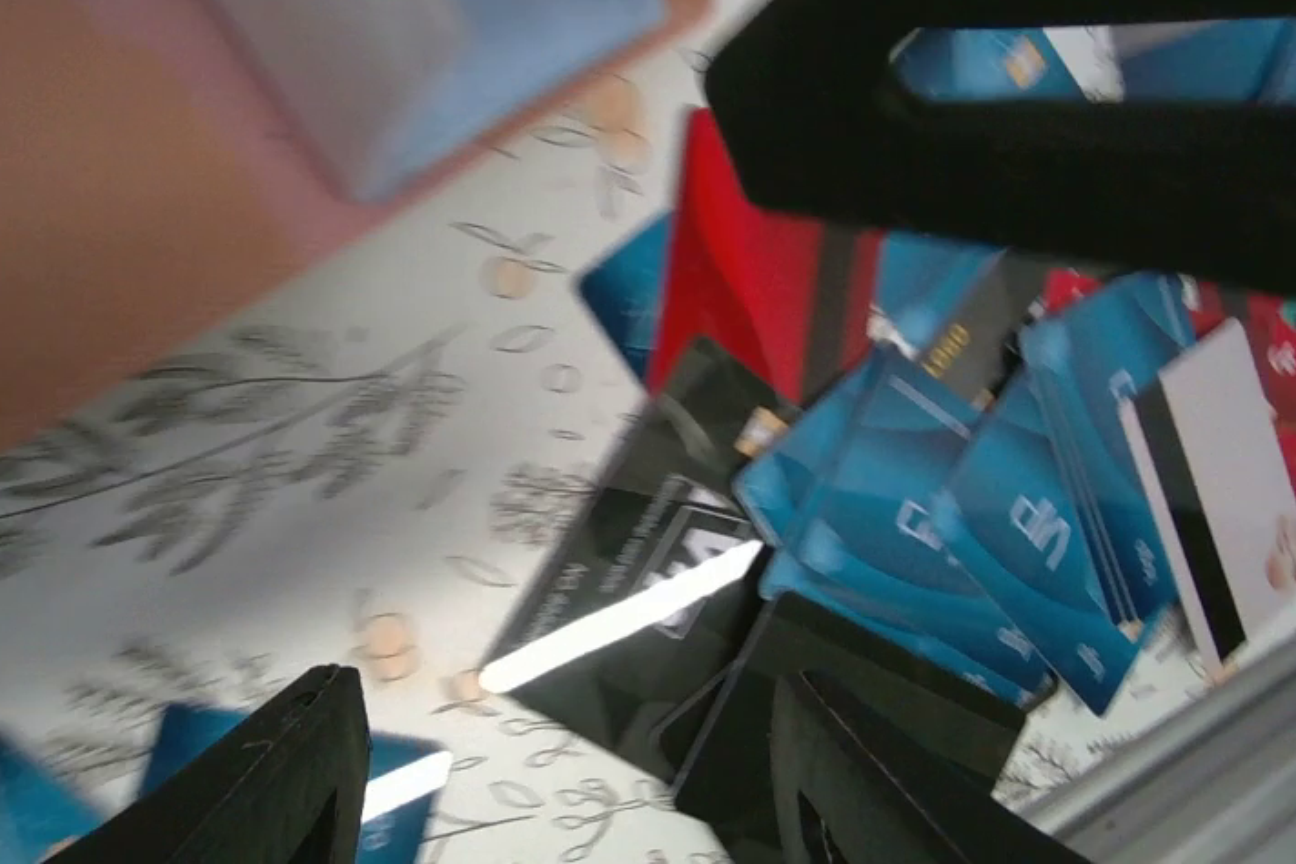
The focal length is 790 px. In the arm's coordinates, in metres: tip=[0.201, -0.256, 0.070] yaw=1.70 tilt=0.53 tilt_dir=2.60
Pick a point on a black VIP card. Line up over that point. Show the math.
Black VIP card: at (659, 522)
Where the gripper would land: (462, 590)
Error right in the picture ~ 0.043 m
Error up in the picture ~ 0.012 m
Picture right, in the arm's axes = (cos(yaw), sin(yaw)) = (cos(1.70), sin(1.70)) = (-0.129, 0.992)
Picture up, in the arm's axes = (-sin(yaw), cos(yaw)) = (-0.992, -0.129)
Move = error right * picture right + error up * picture up = 0.043 * (-0.129, 0.992) + 0.012 * (-0.992, -0.129) = (-0.017, 0.041) m
Goal = tip + move = (0.201, -0.256) + (-0.017, 0.041) = (0.184, -0.215) m
Distance to move = sqrt((-0.017)**2 + 0.041**2) = 0.044 m
Lined up before moving (within 0.02 m)? 0.044 >= 0.02, so no
